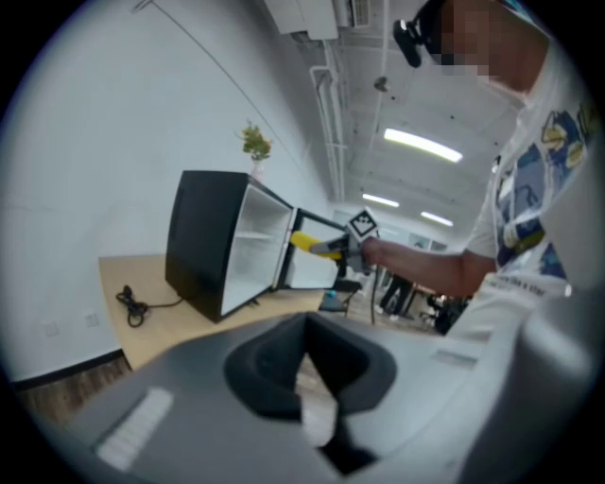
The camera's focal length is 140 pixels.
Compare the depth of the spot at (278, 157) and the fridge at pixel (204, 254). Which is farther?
spot at (278, 157)
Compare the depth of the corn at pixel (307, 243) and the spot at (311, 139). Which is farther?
spot at (311, 139)
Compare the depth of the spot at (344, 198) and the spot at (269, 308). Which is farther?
spot at (344, 198)
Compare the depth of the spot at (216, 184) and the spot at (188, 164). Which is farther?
spot at (188, 164)
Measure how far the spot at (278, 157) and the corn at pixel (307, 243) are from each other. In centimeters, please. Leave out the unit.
172.4
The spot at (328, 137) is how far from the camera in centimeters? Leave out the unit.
208.6
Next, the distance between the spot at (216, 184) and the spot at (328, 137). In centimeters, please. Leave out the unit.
244.5
